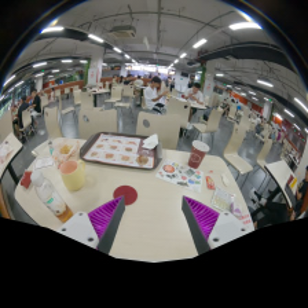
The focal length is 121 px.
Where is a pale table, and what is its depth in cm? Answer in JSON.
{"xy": [154, 204], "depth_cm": 40.2}
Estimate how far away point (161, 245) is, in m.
0.277
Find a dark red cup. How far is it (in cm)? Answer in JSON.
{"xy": [198, 153], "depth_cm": 53.9}
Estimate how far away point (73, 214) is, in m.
0.301
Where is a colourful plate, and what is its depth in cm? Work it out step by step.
Location: (179, 175)
Opposite edges: (159, 167), (201, 181)
Size in pixels = √((201 − 159)² + (181 − 167)²) = 44 px
Physical size ≈ 21.0 cm
Distance = focal length × physical size ÷ size in pixels = 121 × 21.0 ÷ 44 = 57.8 cm
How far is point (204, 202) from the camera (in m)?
0.424
